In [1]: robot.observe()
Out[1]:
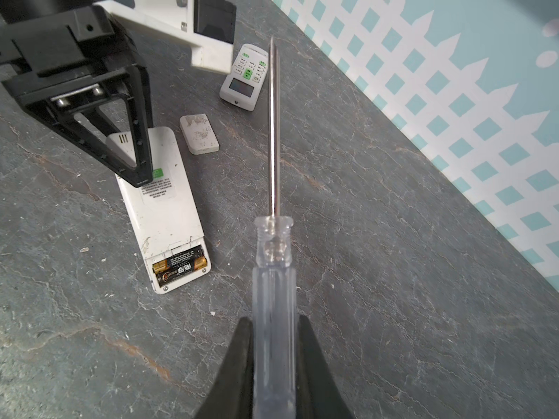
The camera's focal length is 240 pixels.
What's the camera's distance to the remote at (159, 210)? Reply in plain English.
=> Looks like 21.8 centimetres.
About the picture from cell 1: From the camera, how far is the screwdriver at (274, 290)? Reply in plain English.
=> It's roughly 8.6 centimetres from the lens.
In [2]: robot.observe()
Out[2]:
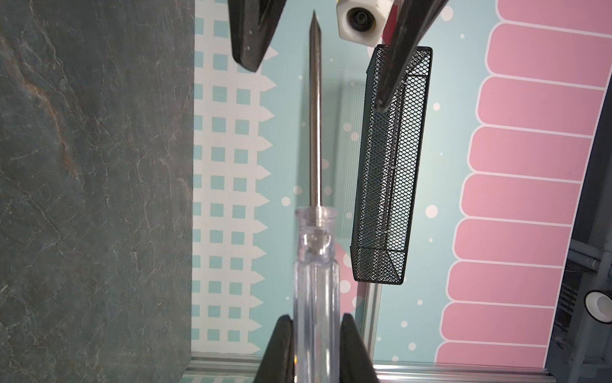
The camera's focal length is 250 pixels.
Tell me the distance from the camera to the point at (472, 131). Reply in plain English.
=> 57.5 centimetres from the camera.
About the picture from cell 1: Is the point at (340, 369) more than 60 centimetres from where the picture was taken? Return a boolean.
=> false
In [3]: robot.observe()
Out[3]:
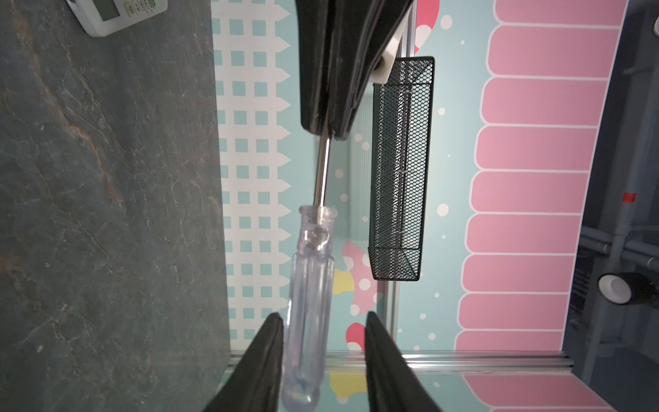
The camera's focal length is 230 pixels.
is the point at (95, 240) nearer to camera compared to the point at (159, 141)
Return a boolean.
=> true
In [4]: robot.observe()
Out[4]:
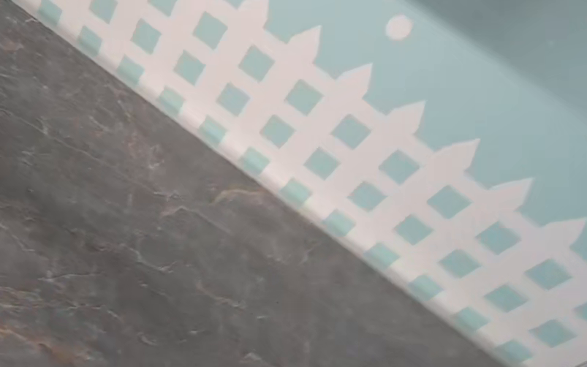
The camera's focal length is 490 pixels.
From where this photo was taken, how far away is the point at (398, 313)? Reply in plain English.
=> Looks like 56.4 centimetres.
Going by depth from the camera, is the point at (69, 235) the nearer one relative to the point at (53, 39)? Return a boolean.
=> true
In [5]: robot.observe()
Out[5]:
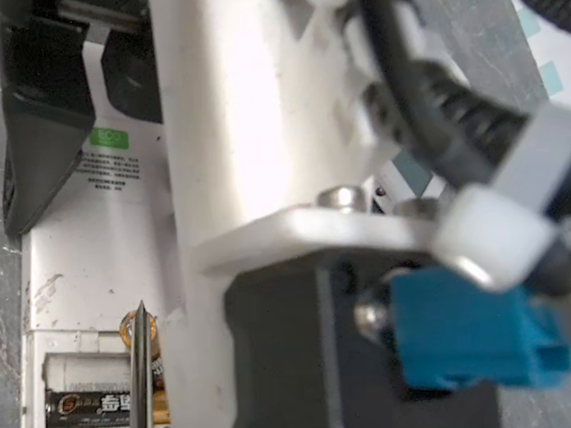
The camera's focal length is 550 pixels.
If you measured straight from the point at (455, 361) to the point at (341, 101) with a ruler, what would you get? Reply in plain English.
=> 3.6 centimetres
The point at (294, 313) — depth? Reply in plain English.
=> 7.7 centimetres from the camera.
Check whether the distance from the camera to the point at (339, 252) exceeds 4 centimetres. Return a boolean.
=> true
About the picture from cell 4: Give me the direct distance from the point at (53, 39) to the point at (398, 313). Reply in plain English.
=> Close to 45.9 centimetres.
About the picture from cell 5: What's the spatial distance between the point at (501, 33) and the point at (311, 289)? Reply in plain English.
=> Close to 53.1 centimetres.
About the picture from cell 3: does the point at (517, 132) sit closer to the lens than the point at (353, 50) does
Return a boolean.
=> false
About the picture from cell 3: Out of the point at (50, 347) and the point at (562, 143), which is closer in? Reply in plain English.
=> The point at (50, 347), by the look of it.
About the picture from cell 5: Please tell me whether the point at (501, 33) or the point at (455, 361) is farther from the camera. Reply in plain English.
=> I'd go with the point at (501, 33).
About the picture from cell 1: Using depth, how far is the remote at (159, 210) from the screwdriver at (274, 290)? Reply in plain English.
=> roughly 17.4 centimetres
